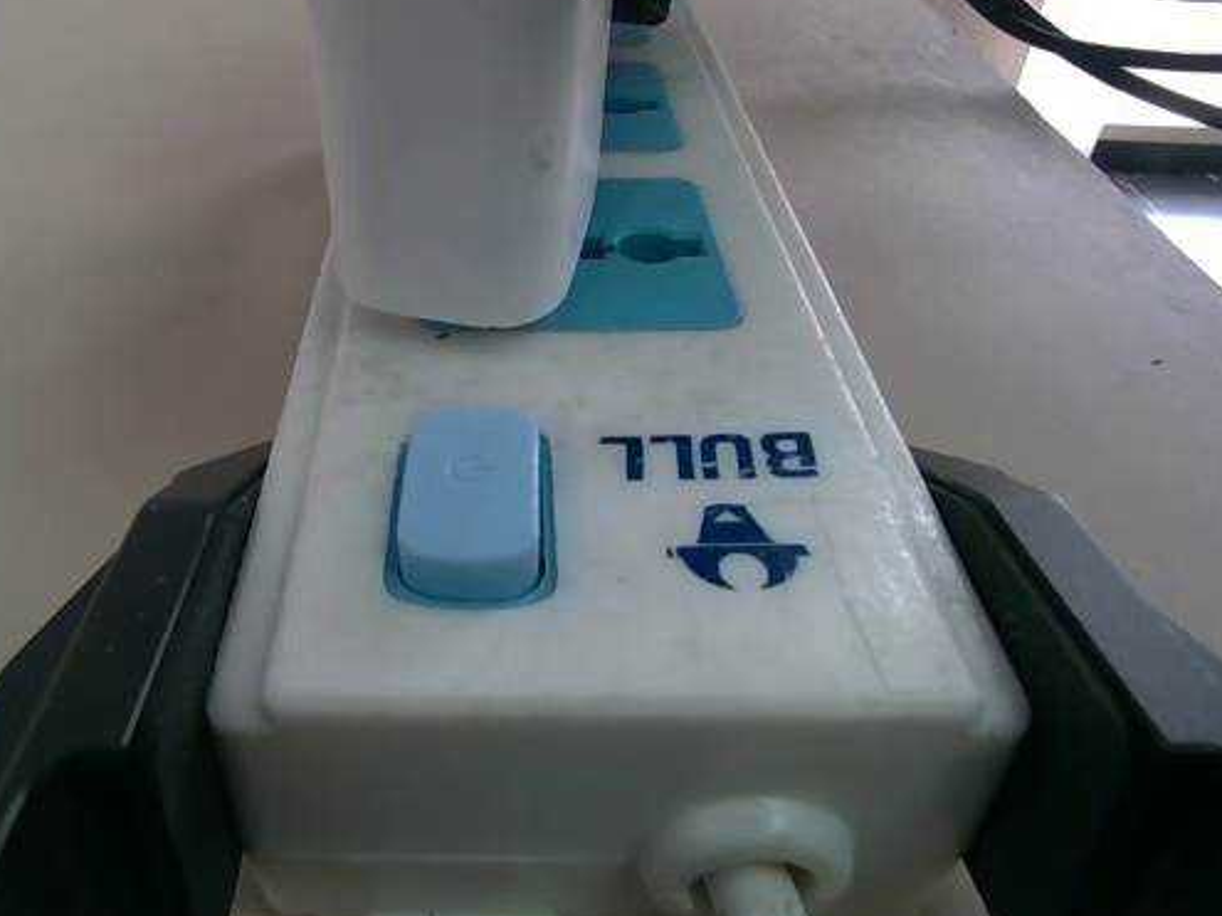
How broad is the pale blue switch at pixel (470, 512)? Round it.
1 cm.

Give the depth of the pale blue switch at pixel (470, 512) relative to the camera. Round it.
7 cm.

